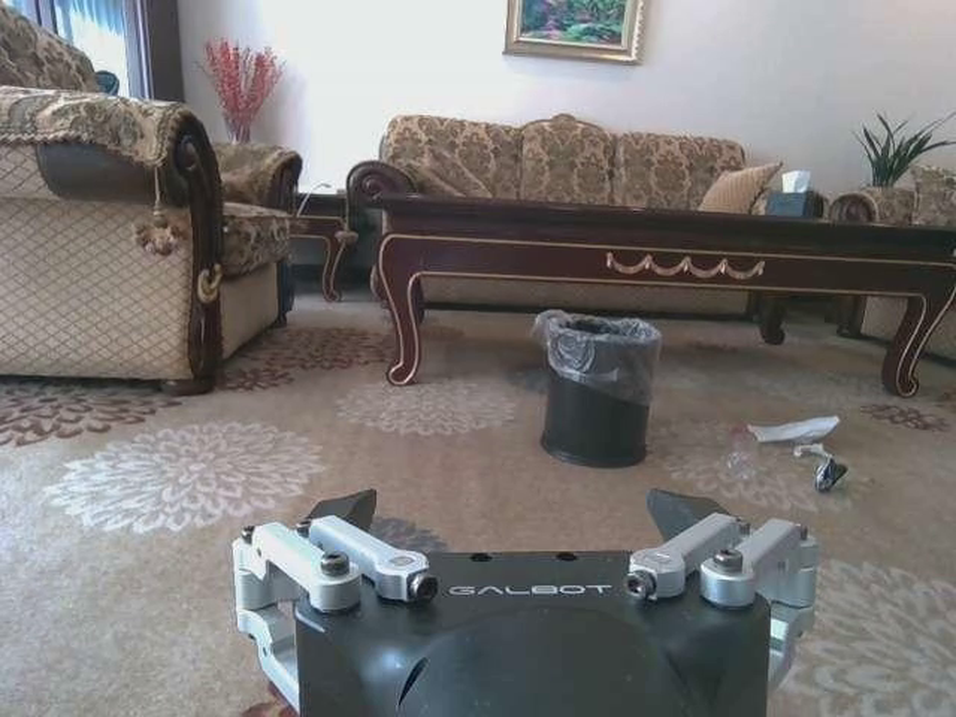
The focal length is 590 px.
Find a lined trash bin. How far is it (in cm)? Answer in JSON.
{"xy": [602, 359], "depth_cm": 111.4}
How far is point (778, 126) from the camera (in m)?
3.560
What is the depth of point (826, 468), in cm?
109.0
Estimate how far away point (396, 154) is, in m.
3.138
